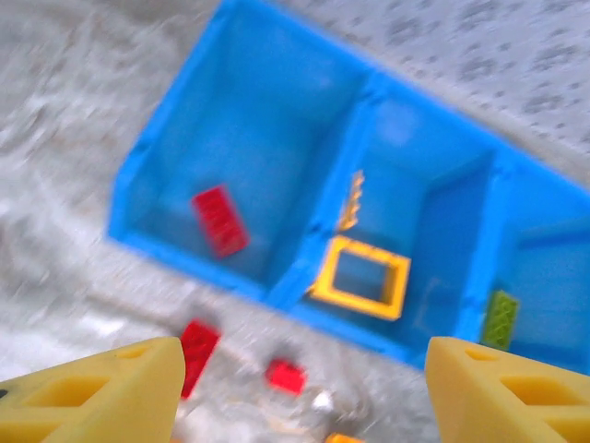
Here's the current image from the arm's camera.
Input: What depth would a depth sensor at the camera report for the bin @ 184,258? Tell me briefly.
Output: About 30.6 centimetres from the camera.
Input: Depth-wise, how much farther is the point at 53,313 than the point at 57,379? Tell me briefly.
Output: Close to 24.6 centimetres.
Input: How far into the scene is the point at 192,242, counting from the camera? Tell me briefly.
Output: Around 35.9 centimetres.
